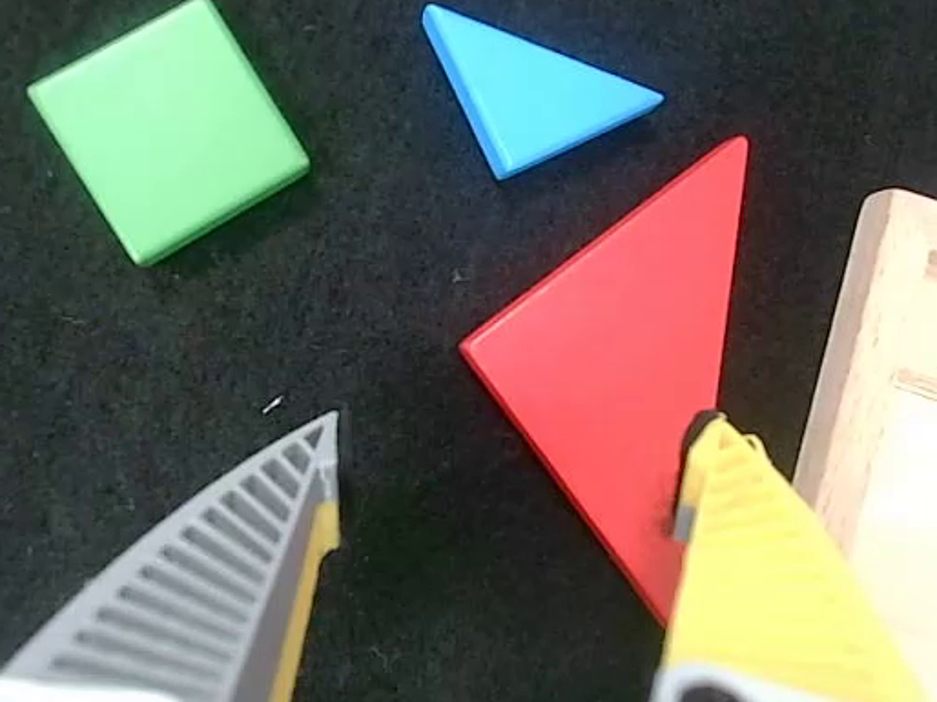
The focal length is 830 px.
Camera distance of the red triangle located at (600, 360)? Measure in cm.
15.0 centimetres
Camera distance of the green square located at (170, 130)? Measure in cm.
14.3 centimetres
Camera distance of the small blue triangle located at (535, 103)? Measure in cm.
15.2 centimetres
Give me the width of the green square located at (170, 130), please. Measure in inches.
1.4 inches
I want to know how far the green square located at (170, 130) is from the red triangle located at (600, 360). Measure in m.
0.086 metres
